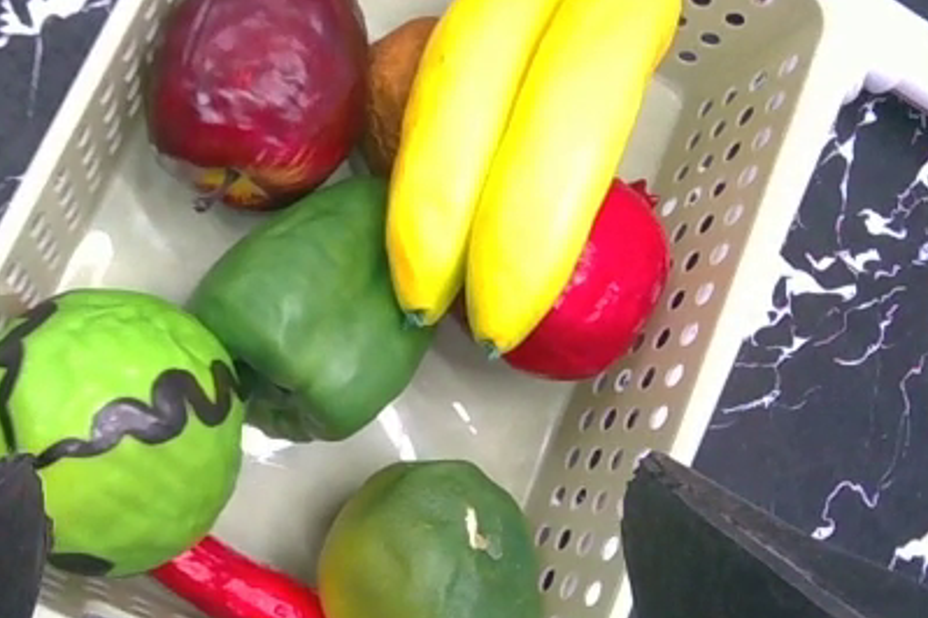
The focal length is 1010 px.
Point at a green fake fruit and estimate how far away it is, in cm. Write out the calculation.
Location: (101, 396)
Endpoints: (14, 328), (209, 527)
Apparent size = sqrt((209 - 14)^2 + (527 - 328)^2) = 279 px
True size ≈ 7.3 cm
Distance = focal length * true size / apparent size = 1010 * 7.3 / 279 = 26.4 cm
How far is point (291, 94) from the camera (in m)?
0.303
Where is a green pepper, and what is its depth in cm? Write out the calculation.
Location: (291, 298)
Endpoints: (272, 217), (376, 412)
Apparent size = sqrt((376 - 272)^2 + (412 - 217)^2) = 221 px
True size ≈ 6.7 cm
Distance = focal length * true size / apparent size = 1010 * 6.7 / 221 = 30.6 cm
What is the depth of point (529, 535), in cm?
33.0
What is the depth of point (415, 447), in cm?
37.2
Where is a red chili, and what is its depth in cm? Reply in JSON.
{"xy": [259, 600], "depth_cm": 32.6}
